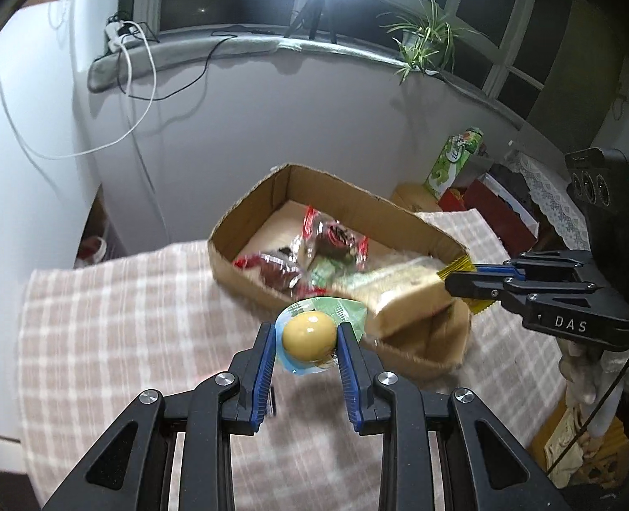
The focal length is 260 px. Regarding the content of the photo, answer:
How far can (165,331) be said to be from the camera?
21.2cm

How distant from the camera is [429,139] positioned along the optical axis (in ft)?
2.51

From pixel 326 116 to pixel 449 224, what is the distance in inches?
16.39

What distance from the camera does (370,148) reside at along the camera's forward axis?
73.3 centimetres

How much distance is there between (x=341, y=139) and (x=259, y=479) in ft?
2.45

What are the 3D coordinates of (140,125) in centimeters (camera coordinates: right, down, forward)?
(-39.8, -30.5, 43.5)

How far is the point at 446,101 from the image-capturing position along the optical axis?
638 millimetres

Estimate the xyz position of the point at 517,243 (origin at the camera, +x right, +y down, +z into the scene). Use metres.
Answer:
(0.692, -0.047, 0.672)

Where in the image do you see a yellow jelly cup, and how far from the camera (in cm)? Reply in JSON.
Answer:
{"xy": [309, 336], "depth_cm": 10.9}

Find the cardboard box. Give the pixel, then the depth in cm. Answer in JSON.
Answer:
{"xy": [244, 275], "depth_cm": 20.0}

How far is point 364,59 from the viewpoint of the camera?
1.596ft

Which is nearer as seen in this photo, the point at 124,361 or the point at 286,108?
the point at 124,361

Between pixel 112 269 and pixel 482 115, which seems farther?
pixel 482 115

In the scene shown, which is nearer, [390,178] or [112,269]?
[112,269]

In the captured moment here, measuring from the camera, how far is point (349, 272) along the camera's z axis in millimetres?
283

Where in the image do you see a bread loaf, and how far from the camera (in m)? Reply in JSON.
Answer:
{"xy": [411, 287], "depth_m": 0.206}

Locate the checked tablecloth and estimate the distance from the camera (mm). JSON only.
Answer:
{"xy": [115, 321], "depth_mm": 202}

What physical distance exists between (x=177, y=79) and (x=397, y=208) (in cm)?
51.3

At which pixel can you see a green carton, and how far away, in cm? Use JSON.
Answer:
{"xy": [455, 160], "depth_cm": 77.7}

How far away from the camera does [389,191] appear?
92.0 cm

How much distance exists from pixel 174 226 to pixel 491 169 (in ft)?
3.94

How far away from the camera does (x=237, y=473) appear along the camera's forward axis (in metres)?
0.15
